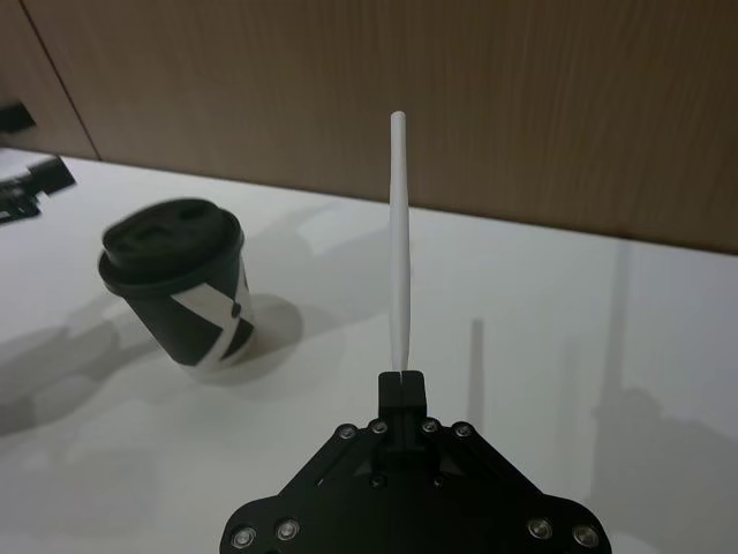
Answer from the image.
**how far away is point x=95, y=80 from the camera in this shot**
Maybe 0.552 m.

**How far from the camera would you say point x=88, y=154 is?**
Approximately 0.648 m.

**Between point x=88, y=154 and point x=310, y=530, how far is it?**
0.715 m or so.

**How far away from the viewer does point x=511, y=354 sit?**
Approximately 0.313 m.

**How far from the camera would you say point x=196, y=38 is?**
Maybe 0.453 m.

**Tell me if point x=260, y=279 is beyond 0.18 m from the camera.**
Yep

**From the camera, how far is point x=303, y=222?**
0.475 m, roughly.

